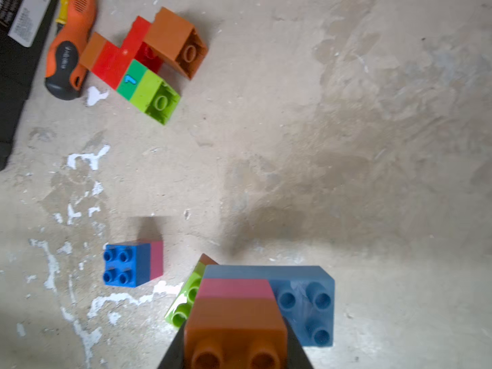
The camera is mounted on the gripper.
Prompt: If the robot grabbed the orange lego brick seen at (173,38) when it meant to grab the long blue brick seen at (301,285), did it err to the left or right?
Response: left

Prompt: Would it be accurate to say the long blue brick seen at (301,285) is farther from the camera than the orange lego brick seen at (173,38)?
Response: no

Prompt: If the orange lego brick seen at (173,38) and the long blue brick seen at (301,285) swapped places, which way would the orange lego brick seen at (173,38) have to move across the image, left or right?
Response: right

